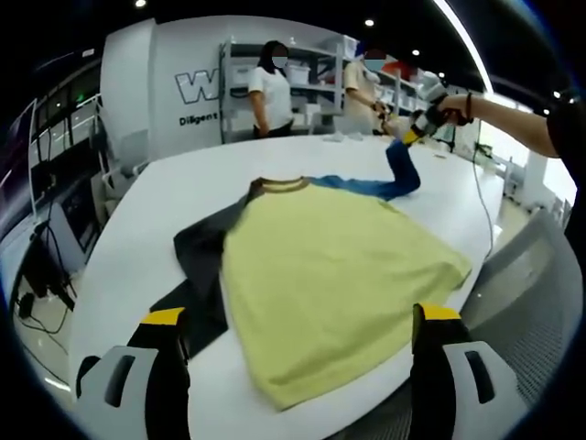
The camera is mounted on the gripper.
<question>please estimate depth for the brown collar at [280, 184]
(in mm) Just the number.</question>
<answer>472</answer>
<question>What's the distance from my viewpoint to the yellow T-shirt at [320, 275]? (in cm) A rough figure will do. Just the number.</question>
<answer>23</answer>
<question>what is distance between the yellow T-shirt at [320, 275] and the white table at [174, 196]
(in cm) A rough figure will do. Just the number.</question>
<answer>42</answer>
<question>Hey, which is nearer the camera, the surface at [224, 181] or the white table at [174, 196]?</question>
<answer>white table at [174, 196]</answer>
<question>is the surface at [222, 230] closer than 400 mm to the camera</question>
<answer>Yes.</answer>
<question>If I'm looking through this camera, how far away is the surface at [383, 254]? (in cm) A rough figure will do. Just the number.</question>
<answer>26</answer>
